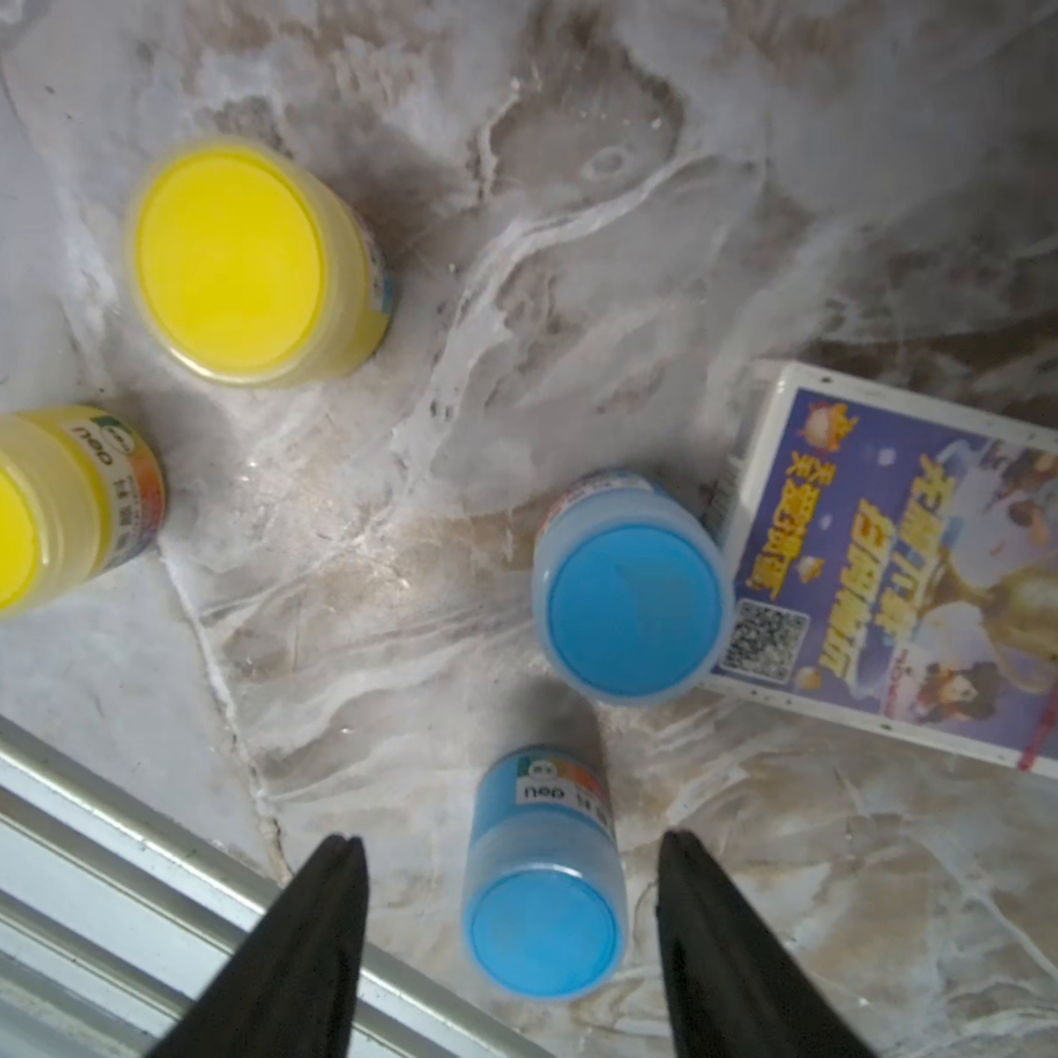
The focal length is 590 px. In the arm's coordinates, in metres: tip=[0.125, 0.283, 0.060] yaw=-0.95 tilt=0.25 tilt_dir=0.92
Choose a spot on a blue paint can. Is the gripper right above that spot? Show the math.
Blue paint can: at (543, 926)
Spot straight below the gripper: (531, 706)
Error right in the image ≈ 0.005 m
Error up in the image ≈ -0.026 m
Image right, in the arm's axes = (cos(yaw), sin(yaw)) = (cos(-0.95), sin(-0.95)) = (0.582, -0.813)
Image up, in the arm's axes = (-sin(yaw), cos(yaw)) = (0.813, 0.582)
Move = error right * image right + error up * image up = 0.005 * (0.582, -0.813) + (-0.026) * (0.813, 0.582) = (-0.018, -0.019) m
New position = tip + move = (0.125, 0.283) + (-0.018, -0.019) = (0.107, 0.264) m
Length of the move = sqrt((-0.018)^2 + (-0.019)^2) = 0.026 m
Lined up (within 0.02 m)? 0.026 >= 0.02, so no
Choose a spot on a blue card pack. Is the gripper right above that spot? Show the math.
Blue card pack: at (979, 577)
Spot straight below the gripper: (531, 706)
Error right in the image ≈ 0.084 m
Error up in the image ≈ 0.038 m
Image right, in the arm's axes = (cos(yaw), sin(yaw)) = (cos(-0.95), sin(-0.95)) = (0.582, -0.813)
Image up, in the arm's axes = (-sin(yaw), cos(yaw)) = (0.813, 0.582)
Move = error right * image right + error up * image up = 0.084 * (0.582, -0.813) + 0.038 * (0.813, 0.582) = (0.080, -0.046) m
New position = tip + move = (0.125, 0.283) + (0.080, -0.046) = (0.205, 0.237) m
Length of the move = sqrt(0.080^2 + (-0.046)^2) = 0.092 m
Lined up (within 0.02 m)? 0.092 >= 0.02, so no
